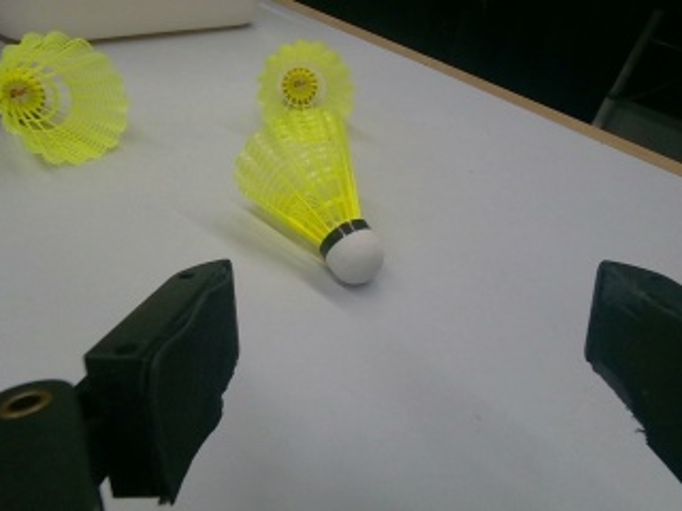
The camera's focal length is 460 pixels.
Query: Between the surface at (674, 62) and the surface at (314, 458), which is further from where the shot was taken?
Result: The surface at (674, 62)
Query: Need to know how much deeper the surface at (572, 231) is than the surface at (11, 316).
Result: 108 millimeters
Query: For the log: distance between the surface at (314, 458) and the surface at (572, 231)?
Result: 224 millimeters
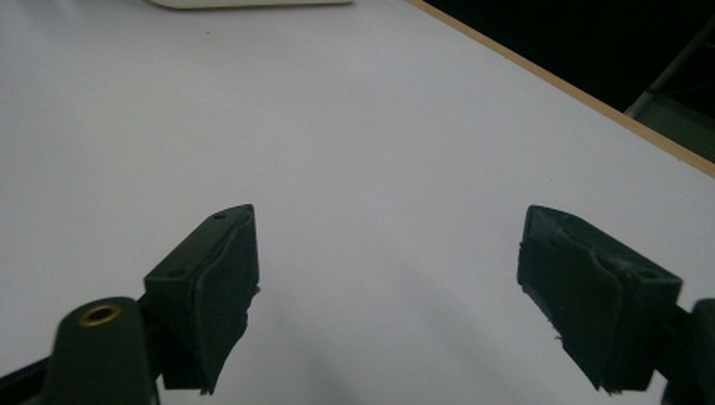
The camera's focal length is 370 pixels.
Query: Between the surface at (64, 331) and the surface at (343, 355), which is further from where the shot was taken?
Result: The surface at (343, 355)
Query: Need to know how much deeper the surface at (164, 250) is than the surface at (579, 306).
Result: 86 millimeters
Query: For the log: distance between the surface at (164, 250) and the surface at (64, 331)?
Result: 109 millimeters
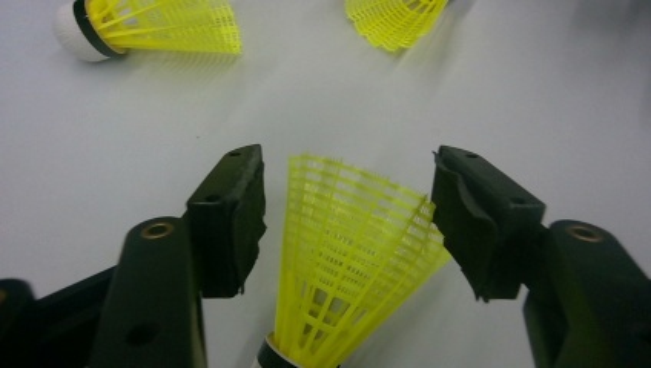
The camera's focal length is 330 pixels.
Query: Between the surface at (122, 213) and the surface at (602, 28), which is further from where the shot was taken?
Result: The surface at (602, 28)
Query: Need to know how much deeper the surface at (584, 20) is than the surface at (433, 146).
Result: 50 millimeters
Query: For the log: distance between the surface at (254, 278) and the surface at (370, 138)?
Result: 84 millimeters
